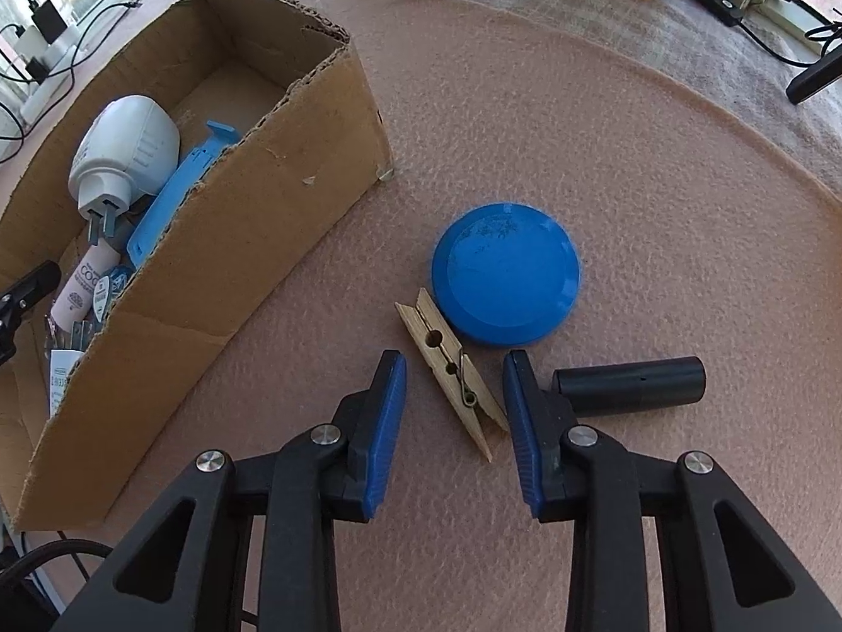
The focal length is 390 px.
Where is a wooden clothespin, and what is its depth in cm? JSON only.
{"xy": [452, 368], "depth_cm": 11.9}
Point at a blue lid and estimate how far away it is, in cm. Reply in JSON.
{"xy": [505, 270], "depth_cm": 12.5}
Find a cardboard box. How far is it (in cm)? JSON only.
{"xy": [249, 60], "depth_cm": 18.5}
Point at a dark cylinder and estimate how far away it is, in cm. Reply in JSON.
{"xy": [648, 385], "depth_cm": 10.6}
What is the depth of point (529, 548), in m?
0.103
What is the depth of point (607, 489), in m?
0.060
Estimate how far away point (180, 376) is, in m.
0.115
